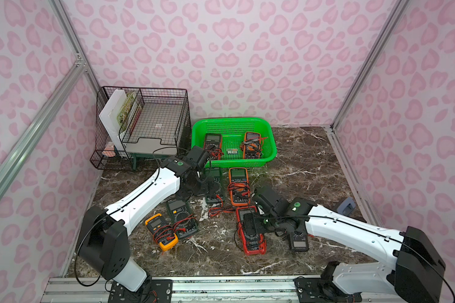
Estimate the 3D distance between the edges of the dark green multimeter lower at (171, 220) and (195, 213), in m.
0.092
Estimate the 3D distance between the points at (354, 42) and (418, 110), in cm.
35.6
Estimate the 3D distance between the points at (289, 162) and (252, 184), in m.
0.227
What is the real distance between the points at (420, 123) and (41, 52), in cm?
128.5
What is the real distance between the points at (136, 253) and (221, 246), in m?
0.310
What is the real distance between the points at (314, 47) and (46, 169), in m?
1.110
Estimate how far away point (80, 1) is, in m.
0.811
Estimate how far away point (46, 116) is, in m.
0.725
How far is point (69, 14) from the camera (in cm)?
84.2
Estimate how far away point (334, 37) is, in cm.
91.2
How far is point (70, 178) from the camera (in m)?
0.905
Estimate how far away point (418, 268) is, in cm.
40.4
